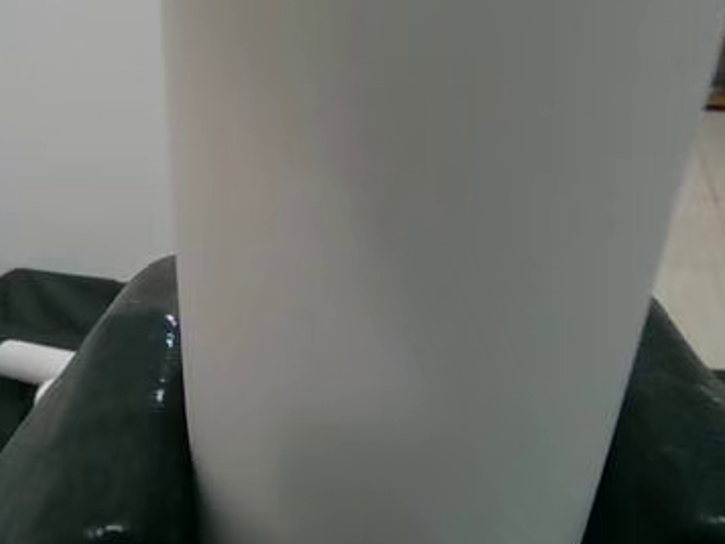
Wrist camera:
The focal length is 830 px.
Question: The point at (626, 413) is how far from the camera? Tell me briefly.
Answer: Depth: 65 mm.

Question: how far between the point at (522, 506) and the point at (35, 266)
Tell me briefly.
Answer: Best guess: 790 mm.

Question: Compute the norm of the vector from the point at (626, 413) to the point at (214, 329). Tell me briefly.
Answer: They're about 32 mm apart.

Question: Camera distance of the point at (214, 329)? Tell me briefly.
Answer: Somewhere near 57 mm.

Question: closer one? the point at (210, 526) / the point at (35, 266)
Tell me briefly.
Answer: The nearer one is the point at (210, 526).

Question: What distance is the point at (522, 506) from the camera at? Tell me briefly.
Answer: About 60 mm.

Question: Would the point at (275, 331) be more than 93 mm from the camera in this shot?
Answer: No.

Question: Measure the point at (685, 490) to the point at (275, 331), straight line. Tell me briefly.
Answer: Somewhere around 30 mm.

